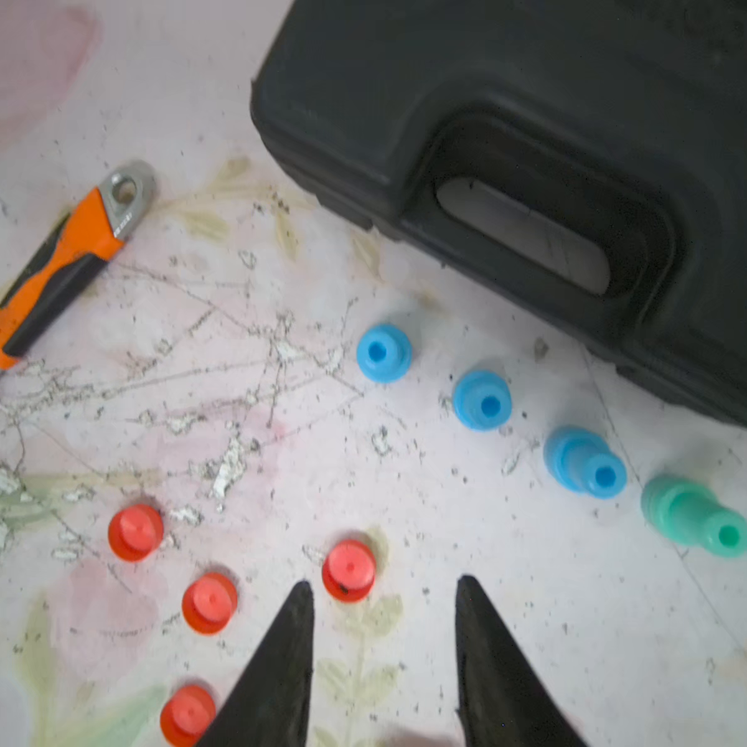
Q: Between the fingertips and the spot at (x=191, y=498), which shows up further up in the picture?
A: the spot at (x=191, y=498)
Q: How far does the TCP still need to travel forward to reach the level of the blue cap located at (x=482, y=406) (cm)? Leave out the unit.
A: 8.5
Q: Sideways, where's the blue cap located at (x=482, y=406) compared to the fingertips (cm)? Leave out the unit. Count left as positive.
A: -4.1
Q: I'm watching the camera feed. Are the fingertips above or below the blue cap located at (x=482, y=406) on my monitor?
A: below
